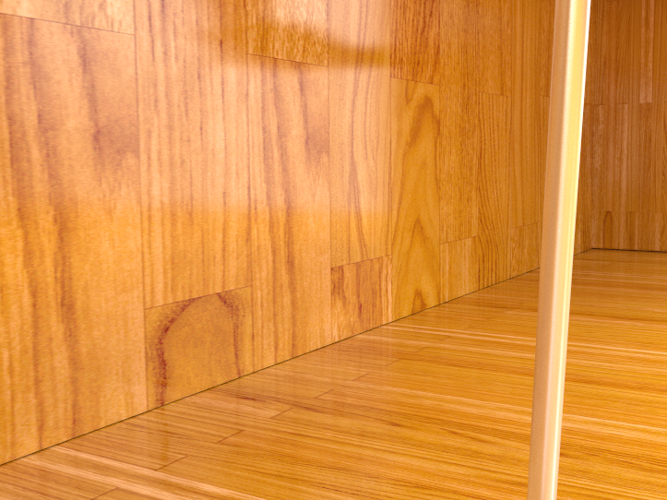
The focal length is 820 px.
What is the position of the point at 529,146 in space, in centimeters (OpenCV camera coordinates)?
(29, -15, 120)

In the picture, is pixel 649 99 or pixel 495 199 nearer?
pixel 495 199

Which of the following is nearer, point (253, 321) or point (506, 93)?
point (253, 321)

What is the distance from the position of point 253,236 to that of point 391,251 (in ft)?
0.77

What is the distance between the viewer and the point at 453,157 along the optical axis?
0.98 metres

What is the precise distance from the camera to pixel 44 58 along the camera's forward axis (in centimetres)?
49

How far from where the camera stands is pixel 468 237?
103 cm

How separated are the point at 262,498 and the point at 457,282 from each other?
62cm

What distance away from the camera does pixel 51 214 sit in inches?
19.7

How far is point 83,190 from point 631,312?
630 millimetres

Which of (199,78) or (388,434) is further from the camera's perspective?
(199,78)

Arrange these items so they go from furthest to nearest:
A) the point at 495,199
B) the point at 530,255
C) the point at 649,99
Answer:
the point at 649,99 → the point at 530,255 → the point at 495,199

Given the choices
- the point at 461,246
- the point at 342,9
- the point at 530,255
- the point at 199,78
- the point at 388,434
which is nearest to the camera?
the point at 388,434

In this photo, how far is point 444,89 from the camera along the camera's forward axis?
0.95 metres

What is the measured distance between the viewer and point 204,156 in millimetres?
613

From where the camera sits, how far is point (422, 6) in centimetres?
89

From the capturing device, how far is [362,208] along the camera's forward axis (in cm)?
81

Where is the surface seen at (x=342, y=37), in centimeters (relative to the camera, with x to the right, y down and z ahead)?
(1, -20, 76)

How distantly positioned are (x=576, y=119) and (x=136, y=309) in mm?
364

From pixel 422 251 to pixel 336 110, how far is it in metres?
0.23

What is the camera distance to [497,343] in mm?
764

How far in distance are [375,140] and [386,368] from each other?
0.83 ft

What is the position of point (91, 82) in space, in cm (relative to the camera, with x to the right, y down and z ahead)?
(-15, -11, 52)
